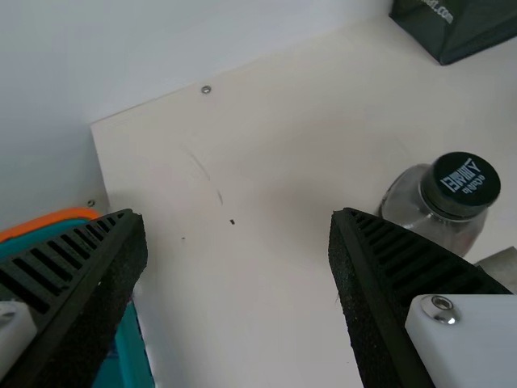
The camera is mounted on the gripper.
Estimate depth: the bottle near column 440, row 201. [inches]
approximately 7 inches
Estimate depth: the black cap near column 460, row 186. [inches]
approximately 7 inches
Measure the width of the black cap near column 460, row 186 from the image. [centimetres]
approximately 4 centimetres
